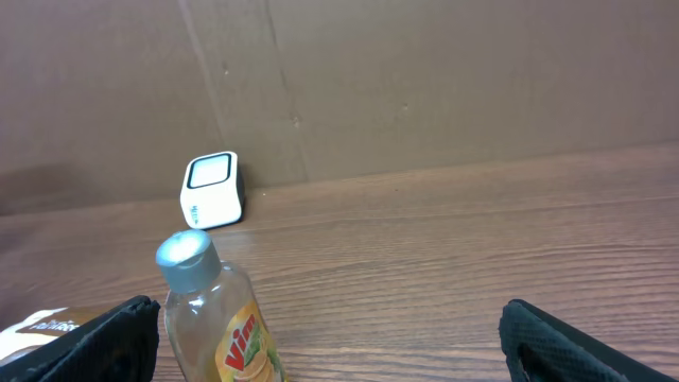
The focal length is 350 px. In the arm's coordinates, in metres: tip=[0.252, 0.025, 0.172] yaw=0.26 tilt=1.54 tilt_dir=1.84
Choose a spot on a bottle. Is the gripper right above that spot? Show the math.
Bottle: at (218, 317)
Spot straight below the gripper: below the picture
Error right in the picture ≈ -0.083 m
Error up in the picture ≈ 0.076 m
Picture right, in the arm's axes = (cos(yaw), sin(yaw)) = (cos(0.26), sin(0.26)) = (0.966, 0.257)
Picture up, in the arm's axes = (-sin(yaw), cos(yaw)) = (-0.257, 0.966)
Move = error right × picture right + error up × picture up = -0.083 × (0.966, 0.257) + 0.076 × (-0.257, 0.966) = (-0.100, 0.052) m
Goal = tip + move = (0.252, 0.025) + (-0.100, 0.052) = (0.152, 0.077) m
Distance to move = √((-0.100)² + 0.052²) = 0.113 m
Lined up (within 0.02 m)? 0.113 ≥ 0.02, so no
